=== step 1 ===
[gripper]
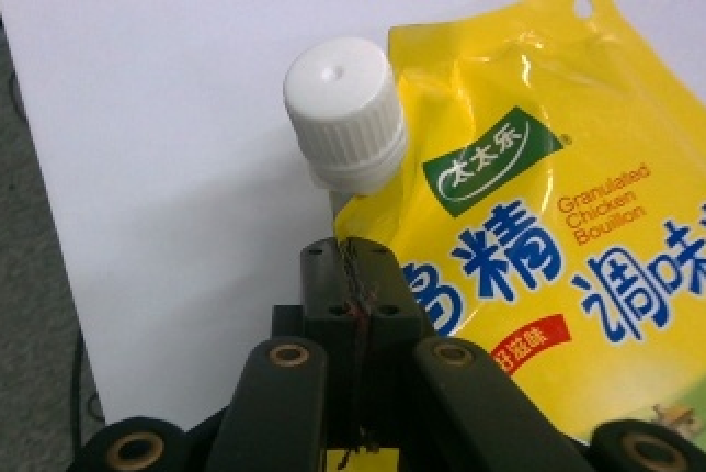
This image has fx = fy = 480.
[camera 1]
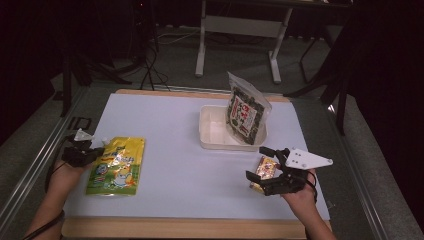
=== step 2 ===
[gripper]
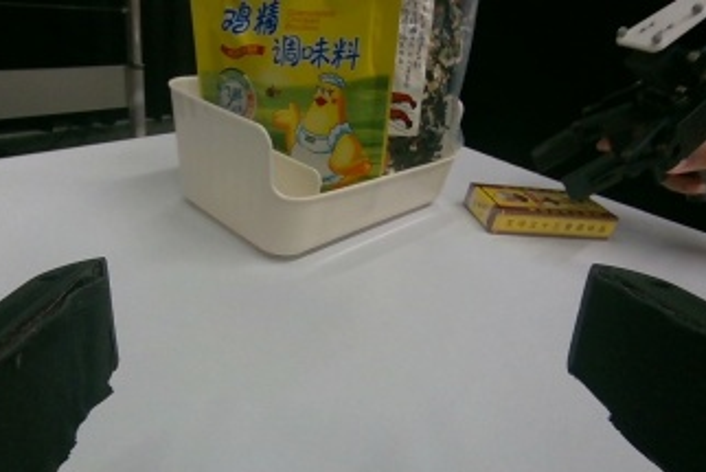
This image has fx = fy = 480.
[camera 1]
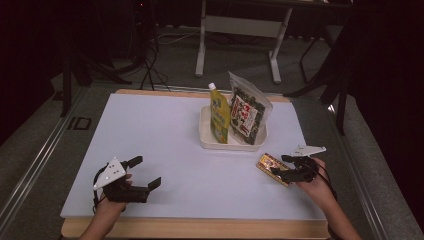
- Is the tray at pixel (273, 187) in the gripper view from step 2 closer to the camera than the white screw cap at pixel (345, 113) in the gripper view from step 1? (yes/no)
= No.
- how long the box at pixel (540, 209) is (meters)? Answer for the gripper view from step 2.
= 0.133
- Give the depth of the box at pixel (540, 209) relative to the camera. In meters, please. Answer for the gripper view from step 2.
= 0.417
